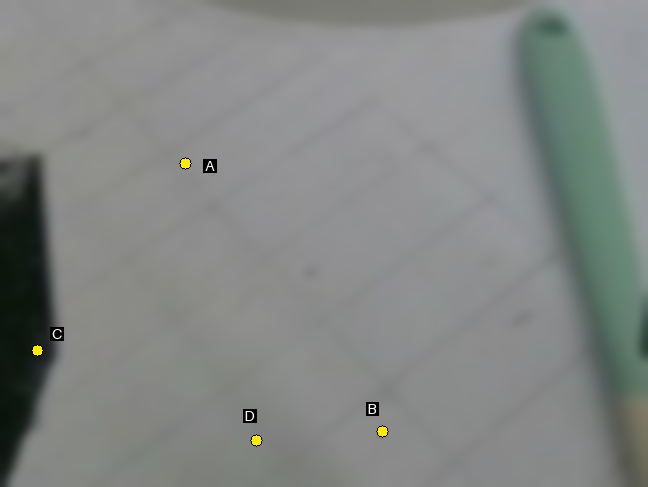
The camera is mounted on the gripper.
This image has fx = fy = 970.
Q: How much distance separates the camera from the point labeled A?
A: 22.4 centimeters
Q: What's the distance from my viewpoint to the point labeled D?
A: 18.6 centimeters
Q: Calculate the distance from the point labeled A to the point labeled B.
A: 7.9 centimeters
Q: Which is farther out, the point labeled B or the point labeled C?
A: the point labeled B
